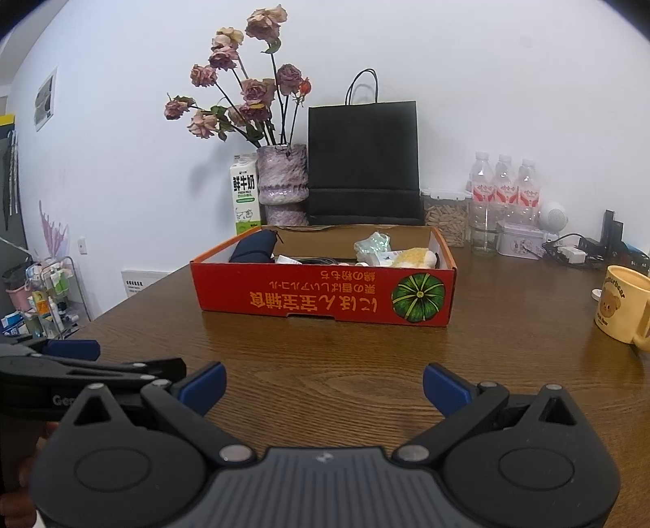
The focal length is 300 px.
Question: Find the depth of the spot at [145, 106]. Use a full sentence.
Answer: The spot at [145, 106] sits 82.8 cm from the camera.

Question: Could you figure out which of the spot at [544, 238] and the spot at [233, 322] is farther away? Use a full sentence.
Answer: For the spot at [544, 238] versus the spot at [233, 322], the deeper object is the spot at [544, 238].

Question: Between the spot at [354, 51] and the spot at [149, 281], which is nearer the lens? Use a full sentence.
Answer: Comparing the spot at [149, 281] and the spot at [354, 51], the smaller distance from the camera belongs to the spot at [354, 51].

